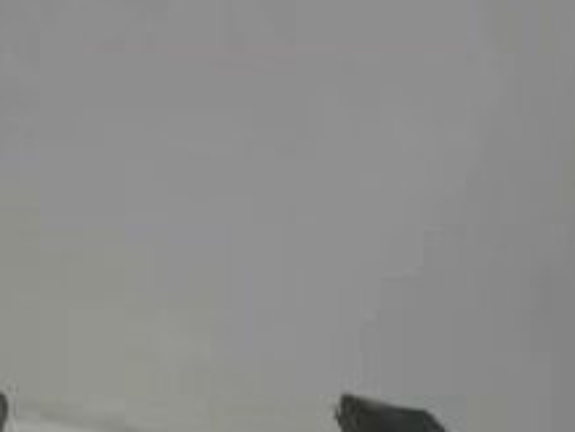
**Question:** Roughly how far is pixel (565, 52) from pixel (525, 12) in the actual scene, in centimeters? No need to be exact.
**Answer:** 3 cm

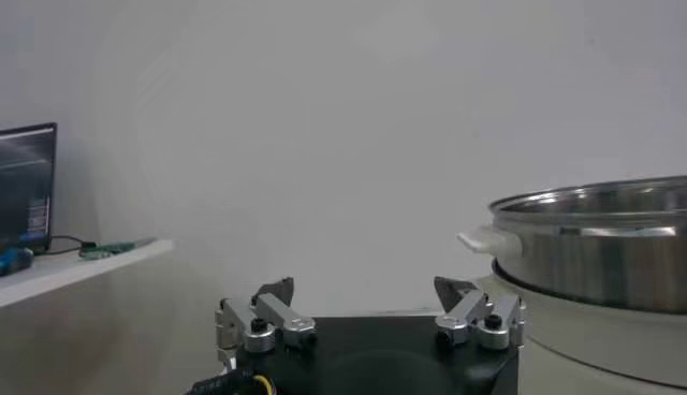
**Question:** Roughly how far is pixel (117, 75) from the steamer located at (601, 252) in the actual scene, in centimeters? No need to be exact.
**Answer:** 87 cm

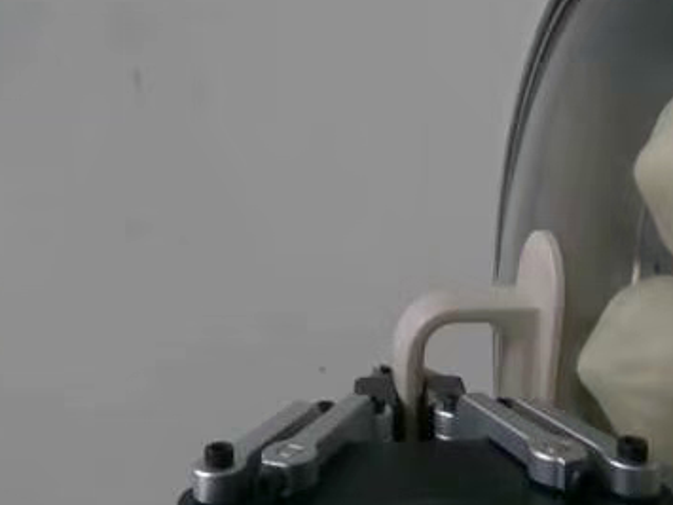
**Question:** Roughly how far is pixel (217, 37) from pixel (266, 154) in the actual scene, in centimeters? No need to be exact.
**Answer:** 9 cm

